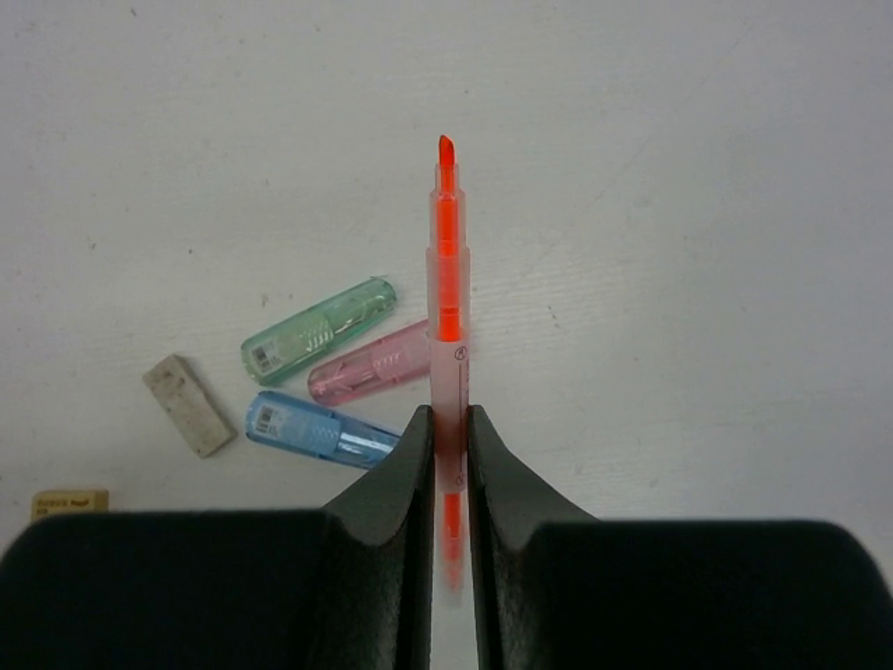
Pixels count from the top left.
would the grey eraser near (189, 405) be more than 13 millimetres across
yes

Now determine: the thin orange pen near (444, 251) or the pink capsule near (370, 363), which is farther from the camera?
the pink capsule

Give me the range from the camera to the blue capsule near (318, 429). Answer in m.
0.276 metres

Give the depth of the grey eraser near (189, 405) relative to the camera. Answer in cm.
28.1 centimetres

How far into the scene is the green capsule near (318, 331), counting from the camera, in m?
0.280 metres

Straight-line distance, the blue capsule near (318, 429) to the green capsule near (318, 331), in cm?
4.9 centimetres

